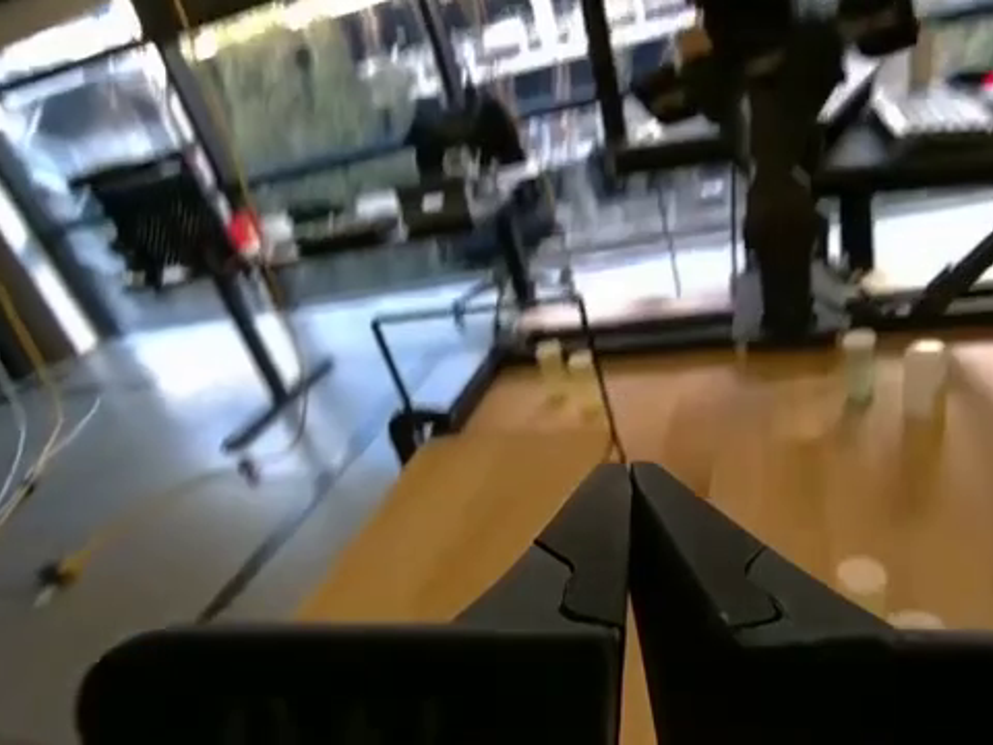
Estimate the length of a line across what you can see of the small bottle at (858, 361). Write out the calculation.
Actual span ≈ 7.2 cm
Edge pixels: (858, 330), (858, 404)
Span in the image = 404 - 330 = 74 px
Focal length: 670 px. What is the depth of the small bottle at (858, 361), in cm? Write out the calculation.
Distance = focal length × actual span / span in the image = 670 × 7.2 / 74 = 65.2 cm
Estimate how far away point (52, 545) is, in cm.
254.4
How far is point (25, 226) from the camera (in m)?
4.15
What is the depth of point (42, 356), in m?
4.25
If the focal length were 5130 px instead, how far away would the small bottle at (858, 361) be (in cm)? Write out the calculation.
Distance = focal length × actual span / span in the image = 5130 × 7.2 / 74 = 499.1 cm
